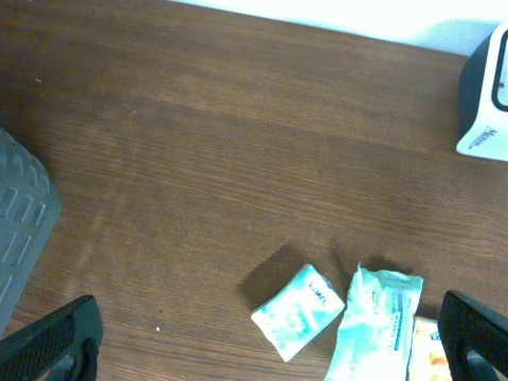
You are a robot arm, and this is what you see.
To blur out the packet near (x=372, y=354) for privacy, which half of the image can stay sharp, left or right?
left
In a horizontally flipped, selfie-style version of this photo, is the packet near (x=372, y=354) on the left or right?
left
